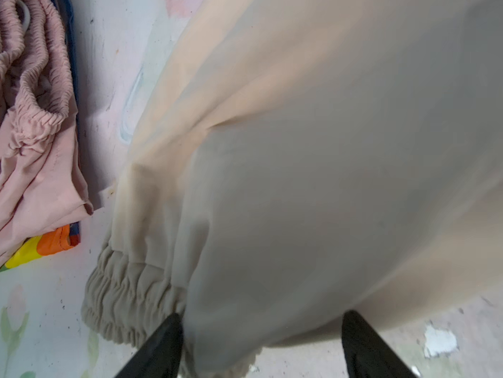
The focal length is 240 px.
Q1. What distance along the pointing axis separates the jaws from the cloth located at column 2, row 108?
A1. 15.8 centimetres along the approach axis.

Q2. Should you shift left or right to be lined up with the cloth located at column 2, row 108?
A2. The cloth located at column 2, row 108? left.

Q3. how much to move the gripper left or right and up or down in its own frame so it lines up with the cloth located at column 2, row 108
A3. The gripper should go 22.5 centimetres left and 4.7 centimetres up.

